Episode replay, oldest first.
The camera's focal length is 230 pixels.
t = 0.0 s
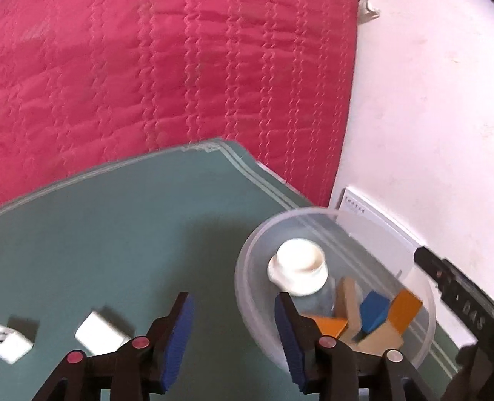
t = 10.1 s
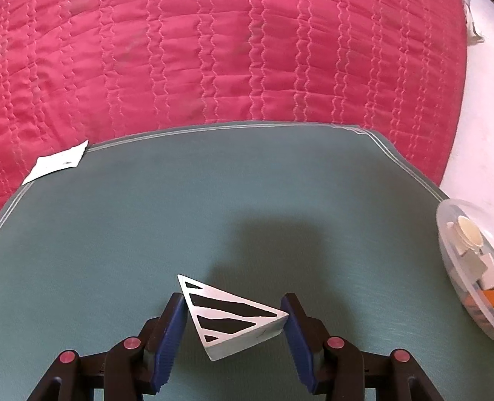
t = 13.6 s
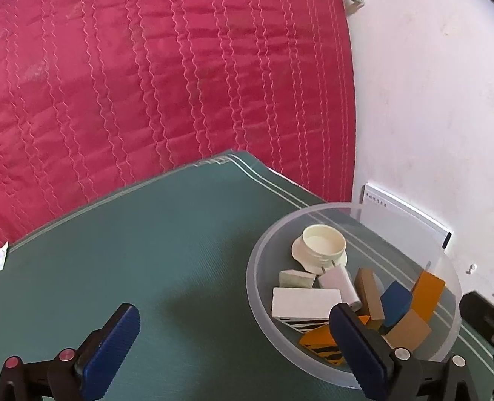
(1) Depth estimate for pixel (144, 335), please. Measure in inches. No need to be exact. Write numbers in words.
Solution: seven inches
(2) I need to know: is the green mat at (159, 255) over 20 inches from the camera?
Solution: no
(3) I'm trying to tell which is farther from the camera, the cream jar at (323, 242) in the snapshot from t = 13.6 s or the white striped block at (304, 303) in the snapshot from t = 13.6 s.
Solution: the cream jar
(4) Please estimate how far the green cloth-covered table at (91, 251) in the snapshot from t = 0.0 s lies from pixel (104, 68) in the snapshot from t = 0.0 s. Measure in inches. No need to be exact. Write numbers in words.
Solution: fourteen inches
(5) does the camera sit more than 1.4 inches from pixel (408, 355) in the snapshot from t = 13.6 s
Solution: yes
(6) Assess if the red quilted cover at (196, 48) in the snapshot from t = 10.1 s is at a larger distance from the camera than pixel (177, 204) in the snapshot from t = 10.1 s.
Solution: yes
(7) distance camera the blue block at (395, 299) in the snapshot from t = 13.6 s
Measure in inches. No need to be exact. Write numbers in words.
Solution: six inches
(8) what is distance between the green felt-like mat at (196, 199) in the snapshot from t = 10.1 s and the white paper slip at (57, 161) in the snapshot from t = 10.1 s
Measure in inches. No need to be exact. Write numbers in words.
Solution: fourteen inches
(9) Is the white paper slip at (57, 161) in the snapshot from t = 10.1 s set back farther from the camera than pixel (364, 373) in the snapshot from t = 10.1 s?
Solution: yes
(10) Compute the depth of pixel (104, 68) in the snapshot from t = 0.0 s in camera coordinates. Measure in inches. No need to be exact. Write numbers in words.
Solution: fourteen inches
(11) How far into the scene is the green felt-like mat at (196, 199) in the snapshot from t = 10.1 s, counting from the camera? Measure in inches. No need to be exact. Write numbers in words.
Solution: ten inches
